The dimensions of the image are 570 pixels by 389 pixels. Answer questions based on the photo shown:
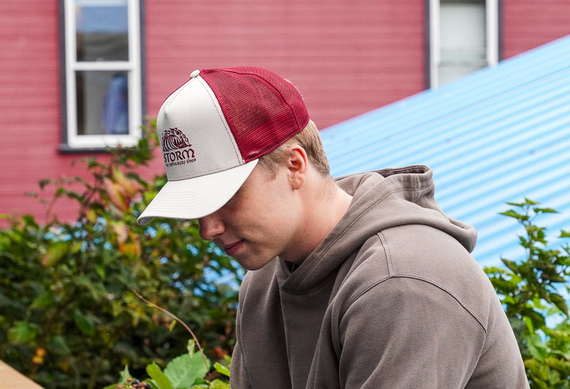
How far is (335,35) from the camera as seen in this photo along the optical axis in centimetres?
1119

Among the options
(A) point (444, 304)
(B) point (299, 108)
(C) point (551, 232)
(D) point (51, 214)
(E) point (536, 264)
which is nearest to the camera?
(A) point (444, 304)

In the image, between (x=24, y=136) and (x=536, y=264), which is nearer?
(x=536, y=264)

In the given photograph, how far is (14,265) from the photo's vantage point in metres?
3.87

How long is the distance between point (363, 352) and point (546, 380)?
0.93 metres

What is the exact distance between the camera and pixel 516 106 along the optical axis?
18.5 feet

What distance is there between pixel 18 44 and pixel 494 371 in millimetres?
10198

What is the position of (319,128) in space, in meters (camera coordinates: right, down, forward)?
(0.41, -0.78, 10.98)

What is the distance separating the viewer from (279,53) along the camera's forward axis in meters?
11.2

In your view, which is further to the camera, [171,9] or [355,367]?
[171,9]

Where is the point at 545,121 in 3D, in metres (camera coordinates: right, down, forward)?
(1.41, -0.39, 5.01)

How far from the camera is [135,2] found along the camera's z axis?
36.1 ft

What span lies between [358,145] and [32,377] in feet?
10.1

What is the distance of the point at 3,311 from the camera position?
150 inches

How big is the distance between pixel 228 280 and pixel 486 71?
14.6 ft

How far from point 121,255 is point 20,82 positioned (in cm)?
781

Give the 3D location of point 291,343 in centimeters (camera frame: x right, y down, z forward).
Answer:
(1, 26, 163)

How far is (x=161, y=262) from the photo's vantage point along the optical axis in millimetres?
3847

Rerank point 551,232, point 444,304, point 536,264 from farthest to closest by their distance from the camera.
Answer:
point 551,232 → point 536,264 → point 444,304

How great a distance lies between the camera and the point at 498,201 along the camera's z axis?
3.99 m

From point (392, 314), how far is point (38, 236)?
3.11 metres

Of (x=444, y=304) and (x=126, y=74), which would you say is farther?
(x=126, y=74)

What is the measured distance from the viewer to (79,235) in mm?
3623
